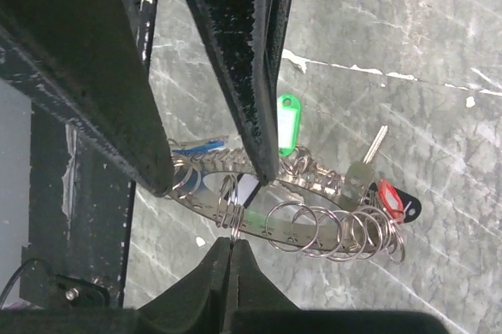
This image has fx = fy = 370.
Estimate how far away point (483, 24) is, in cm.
25.0
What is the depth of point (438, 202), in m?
0.283
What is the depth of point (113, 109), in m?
0.097
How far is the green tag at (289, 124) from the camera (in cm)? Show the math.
Real size: about 4.8 cm
Edges: (289, 94), (289, 155)
Size in pixels = 155 - 94 = 61 px
Depth = focal length * real size / size in pixels = 370 * 4.8 / 61 = 29.1 cm
